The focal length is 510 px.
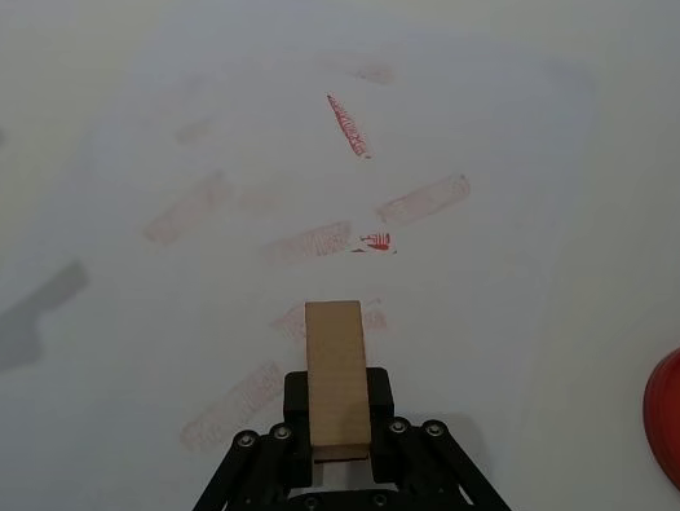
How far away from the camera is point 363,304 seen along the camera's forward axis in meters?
0.204

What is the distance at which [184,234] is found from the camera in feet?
0.699

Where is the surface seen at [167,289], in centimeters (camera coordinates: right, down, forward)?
(-7.0, 1.4, 20.4)

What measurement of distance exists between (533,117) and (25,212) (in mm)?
232

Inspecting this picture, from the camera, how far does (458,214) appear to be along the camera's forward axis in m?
0.220

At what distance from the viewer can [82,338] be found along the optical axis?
19.6 centimetres

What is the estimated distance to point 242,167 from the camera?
8.88 inches

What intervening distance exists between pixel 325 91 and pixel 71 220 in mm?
128

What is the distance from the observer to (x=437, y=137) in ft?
0.763

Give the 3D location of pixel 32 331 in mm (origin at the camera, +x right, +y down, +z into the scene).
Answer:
(-122, 30, 196)

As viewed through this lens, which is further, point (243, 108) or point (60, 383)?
point (243, 108)

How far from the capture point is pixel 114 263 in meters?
0.208

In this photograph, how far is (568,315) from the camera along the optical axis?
0.679 ft

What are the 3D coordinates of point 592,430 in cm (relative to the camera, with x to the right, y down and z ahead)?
(9.4, 6.5, 19.1)

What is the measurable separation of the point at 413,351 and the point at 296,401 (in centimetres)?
5.5

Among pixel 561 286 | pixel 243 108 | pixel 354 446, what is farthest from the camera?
pixel 243 108

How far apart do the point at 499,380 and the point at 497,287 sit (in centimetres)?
3.7

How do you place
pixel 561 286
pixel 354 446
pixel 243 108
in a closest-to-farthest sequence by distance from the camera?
pixel 354 446, pixel 561 286, pixel 243 108

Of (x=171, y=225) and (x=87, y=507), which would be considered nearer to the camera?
(x=87, y=507)

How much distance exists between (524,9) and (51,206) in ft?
0.812

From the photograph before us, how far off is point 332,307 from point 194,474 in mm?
80

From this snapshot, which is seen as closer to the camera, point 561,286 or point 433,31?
point 561,286

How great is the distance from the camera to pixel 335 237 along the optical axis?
0.703 ft
